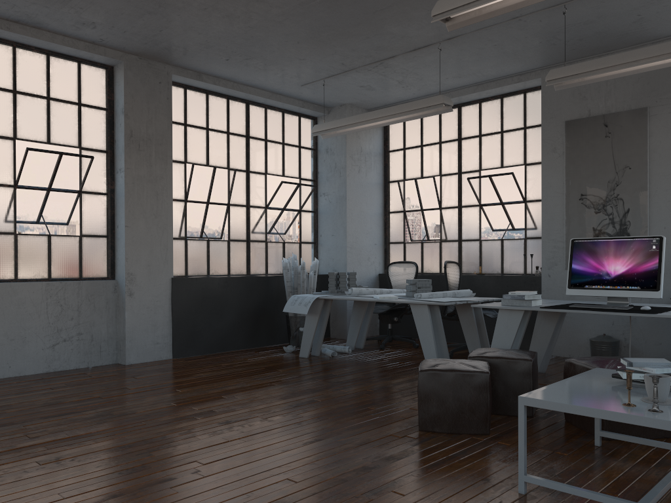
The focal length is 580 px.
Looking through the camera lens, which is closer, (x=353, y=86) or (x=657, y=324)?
(x=657, y=324)

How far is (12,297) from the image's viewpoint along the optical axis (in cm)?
545

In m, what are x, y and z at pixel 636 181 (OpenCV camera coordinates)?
(3.08, -0.88, 5.93)

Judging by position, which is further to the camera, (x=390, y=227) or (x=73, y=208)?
(x=390, y=227)

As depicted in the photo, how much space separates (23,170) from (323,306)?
10.7 ft

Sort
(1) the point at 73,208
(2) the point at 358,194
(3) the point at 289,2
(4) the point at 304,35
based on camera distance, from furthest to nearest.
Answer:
(2) the point at 358,194 > (1) the point at 73,208 > (4) the point at 304,35 > (3) the point at 289,2

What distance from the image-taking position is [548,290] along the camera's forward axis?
21.6 ft

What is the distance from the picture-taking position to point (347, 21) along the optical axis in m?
5.31

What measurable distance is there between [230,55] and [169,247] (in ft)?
7.12

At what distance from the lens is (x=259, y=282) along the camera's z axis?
733 cm

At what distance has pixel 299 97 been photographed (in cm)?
773

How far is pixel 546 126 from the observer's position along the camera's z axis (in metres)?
6.60

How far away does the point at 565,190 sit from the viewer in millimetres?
6442

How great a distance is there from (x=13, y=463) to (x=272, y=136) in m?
5.59

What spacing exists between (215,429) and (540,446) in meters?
1.97

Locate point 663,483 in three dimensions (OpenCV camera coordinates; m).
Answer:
(1.43, 0.94, 2.53)

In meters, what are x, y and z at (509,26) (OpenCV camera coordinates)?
(1.63, -2.25, 5.43)

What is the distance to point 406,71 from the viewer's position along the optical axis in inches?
263

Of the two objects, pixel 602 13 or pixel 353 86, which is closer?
pixel 602 13

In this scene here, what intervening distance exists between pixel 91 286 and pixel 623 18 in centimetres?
572

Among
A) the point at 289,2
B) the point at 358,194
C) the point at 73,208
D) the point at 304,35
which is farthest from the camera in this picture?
the point at 358,194

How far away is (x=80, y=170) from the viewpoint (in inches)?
228

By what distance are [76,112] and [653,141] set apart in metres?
5.86
